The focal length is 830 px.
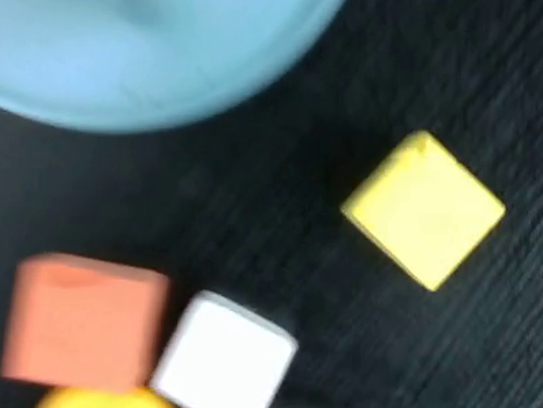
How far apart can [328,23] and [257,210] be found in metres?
0.077

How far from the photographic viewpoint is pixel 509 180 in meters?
0.307

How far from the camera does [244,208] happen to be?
0.314m

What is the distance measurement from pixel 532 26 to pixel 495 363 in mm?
127

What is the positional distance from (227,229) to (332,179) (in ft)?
0.144

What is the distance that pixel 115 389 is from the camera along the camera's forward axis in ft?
0.914

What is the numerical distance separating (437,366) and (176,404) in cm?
9.5

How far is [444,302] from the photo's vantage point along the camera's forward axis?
1.009ft

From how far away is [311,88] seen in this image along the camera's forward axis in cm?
31.5

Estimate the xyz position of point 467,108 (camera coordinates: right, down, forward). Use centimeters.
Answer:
(7.4, -3.6, 30.9)

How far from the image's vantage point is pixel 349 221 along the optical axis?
1.018 ft

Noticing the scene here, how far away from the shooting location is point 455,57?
0.311 m

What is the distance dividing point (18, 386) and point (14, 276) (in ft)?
0.136

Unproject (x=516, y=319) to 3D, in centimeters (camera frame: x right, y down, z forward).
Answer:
(9.0, 4.3, 30.6)

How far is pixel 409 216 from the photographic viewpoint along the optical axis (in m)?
0.275

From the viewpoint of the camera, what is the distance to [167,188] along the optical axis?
31.6 cm

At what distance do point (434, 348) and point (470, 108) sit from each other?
0.298 feet

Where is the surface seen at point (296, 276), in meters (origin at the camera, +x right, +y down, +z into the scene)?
(0.009, 0.027, 0.311)
